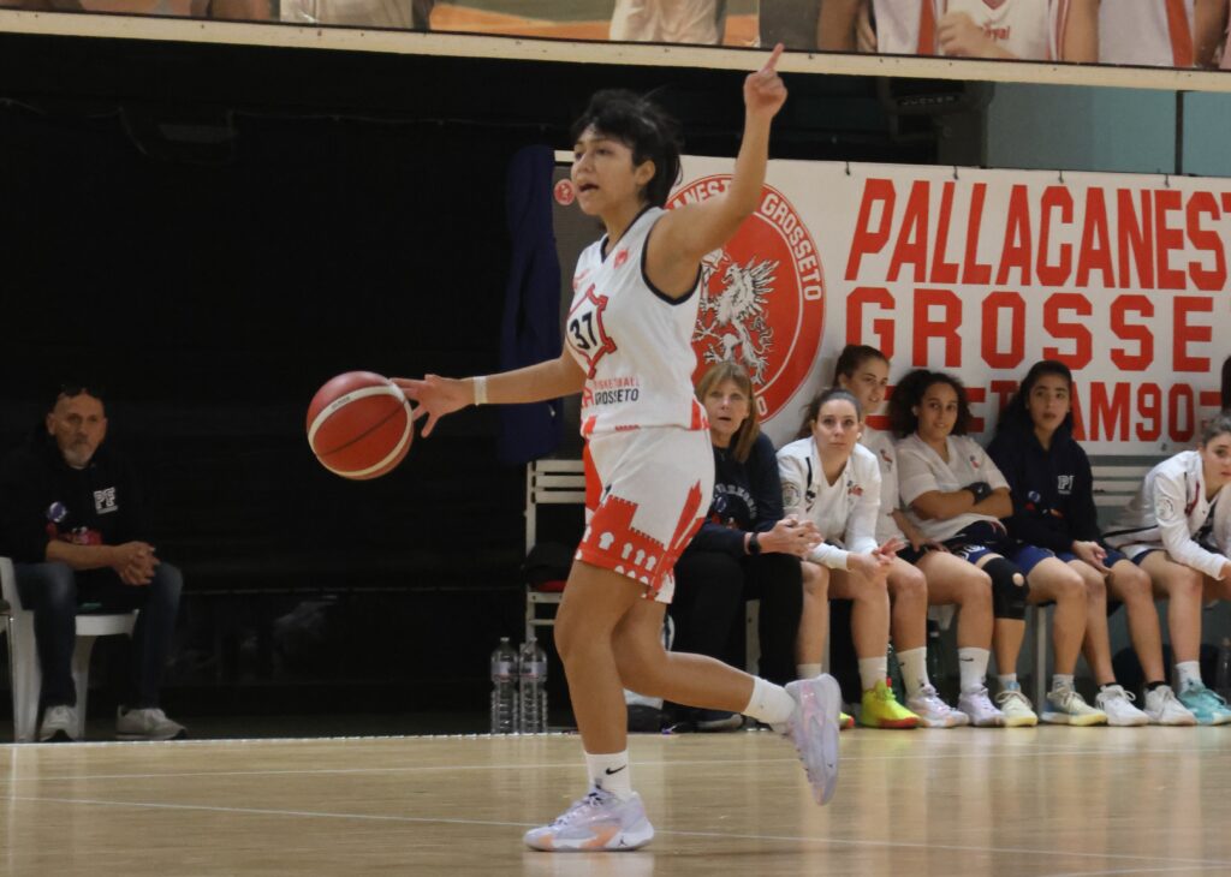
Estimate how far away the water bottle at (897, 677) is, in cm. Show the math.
Edge pixels: (889, 646), (901, 703)
Actual span ≈ 23.9 cm
Span in the image = √((901 - 889)² + (703 - 646)²) = 58 px
Focal length ≈ 3670 px
Distance = focal length × actual span / span in the image = 3670 × 23.9 / 58 = 1512.3 cm
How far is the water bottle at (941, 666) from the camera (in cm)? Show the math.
Edge pixels: (938, 623), (945, 700)
Actual span ≈ 33.1 cm
Span in the image = √((945 - 938)² + (700 - 623)²) = 77 px
Distance = focal length × actual span / span in the image = 3670 × 33.1 / 77 = 1577.6 cm
